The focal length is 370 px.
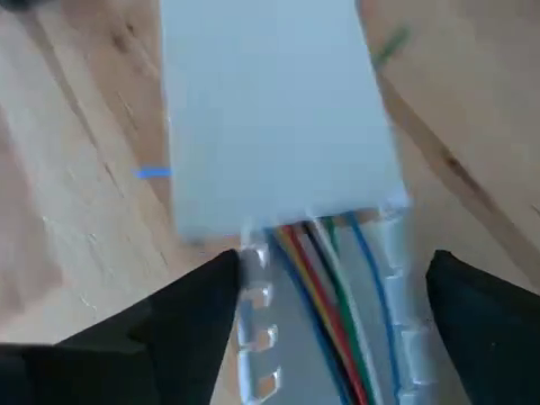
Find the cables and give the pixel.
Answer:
(322, 304)

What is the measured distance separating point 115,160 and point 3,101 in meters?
0.087

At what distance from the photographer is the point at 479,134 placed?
138 millimetres

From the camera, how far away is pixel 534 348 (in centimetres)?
6.0

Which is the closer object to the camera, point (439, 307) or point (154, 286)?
point (439, 307)

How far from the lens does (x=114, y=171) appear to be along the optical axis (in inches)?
7.11

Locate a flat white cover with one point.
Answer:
(271, 113)

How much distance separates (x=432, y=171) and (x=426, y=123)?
2.1 centimetres

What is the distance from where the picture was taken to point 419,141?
0.144 m

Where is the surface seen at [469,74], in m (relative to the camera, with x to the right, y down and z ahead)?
(0.083, -0.053, 0.145)

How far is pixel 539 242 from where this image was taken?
4.86 inches

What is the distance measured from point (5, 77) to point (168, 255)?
0.152 m

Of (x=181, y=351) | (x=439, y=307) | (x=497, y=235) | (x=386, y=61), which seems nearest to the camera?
(x=181, y=351)

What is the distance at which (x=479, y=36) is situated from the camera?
0.147 m

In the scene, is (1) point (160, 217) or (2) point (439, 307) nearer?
(2) point (439, 307)

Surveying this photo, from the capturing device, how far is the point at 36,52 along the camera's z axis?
21.5 cm

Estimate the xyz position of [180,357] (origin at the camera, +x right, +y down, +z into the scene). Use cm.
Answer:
(-1.6, 2.9, 6.8)

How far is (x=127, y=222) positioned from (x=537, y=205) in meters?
0.170

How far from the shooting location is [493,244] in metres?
0.127
